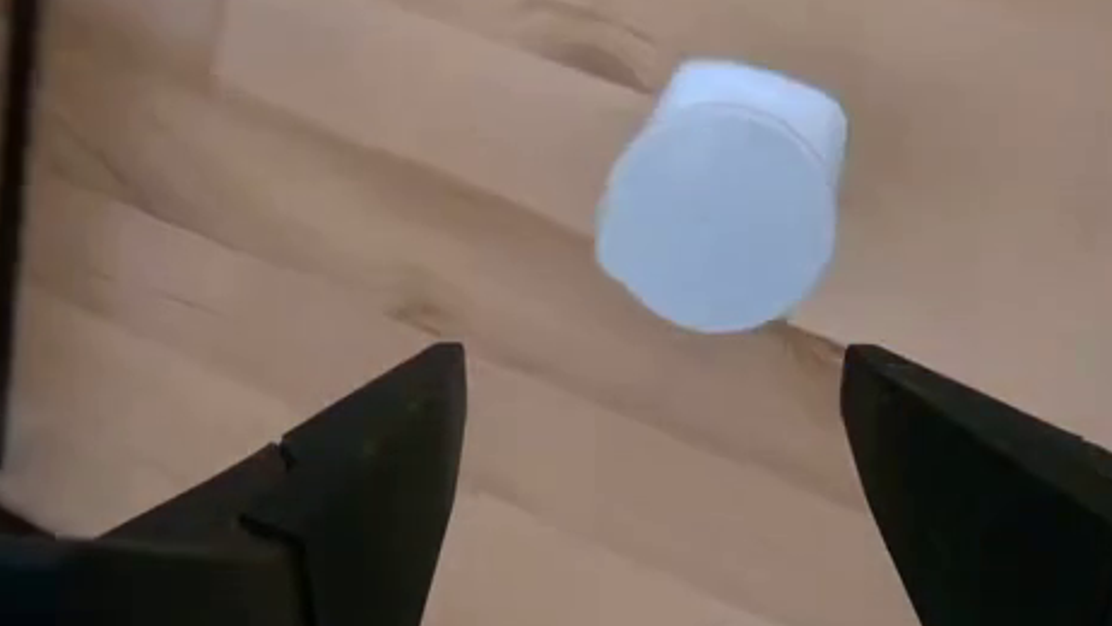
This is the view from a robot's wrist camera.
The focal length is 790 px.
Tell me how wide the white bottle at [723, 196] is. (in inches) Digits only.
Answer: 1.5
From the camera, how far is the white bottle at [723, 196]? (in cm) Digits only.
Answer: 13.0
